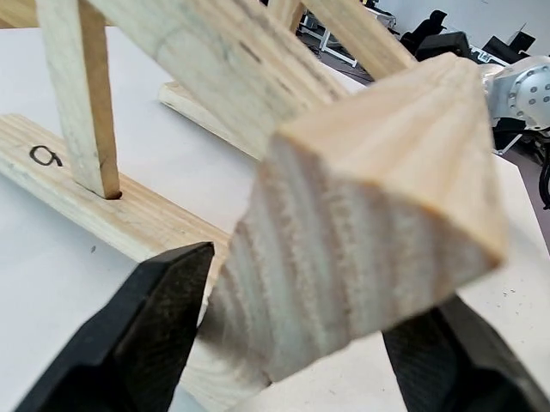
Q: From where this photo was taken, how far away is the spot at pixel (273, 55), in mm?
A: 75 mm.
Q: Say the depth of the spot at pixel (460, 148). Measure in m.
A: 0.063 m or so.
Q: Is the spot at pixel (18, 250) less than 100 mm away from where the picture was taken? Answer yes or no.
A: no
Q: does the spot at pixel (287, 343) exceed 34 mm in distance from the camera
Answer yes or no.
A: yes
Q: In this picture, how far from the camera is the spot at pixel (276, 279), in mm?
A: It's roughly 62 mm from the lens.
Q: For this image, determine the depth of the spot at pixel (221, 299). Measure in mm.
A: Maybe 74 mm.
